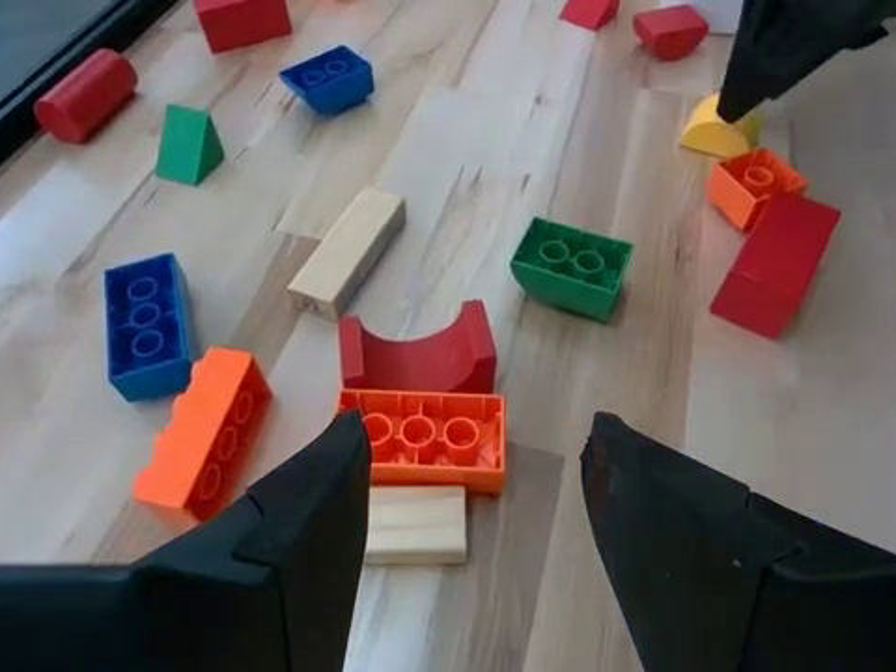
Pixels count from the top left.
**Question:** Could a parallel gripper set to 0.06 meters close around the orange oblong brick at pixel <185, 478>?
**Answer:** Yes

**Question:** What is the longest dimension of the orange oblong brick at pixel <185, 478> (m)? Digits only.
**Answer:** 0.066

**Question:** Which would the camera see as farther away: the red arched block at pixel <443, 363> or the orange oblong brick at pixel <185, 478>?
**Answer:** red arched block

